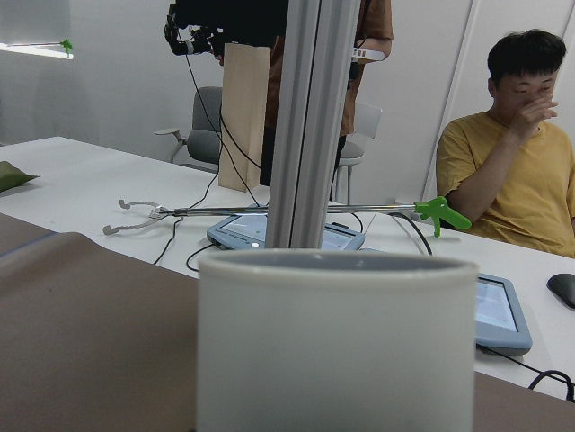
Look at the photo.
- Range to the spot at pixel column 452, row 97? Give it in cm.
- 211.6 cm, roughly.
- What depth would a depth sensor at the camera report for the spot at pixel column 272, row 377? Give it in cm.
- The spot at pixel column 272, row 377 sits about 9.2 cm away.
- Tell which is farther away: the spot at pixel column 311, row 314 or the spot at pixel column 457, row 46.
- The spot at pixel column 457, row 46, by depth.
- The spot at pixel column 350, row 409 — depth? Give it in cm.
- Close to 9.2 cm.
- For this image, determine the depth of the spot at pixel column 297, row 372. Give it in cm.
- It's about 9.1 cm away.
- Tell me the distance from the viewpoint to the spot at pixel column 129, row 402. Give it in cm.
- Around 37.8 cm.
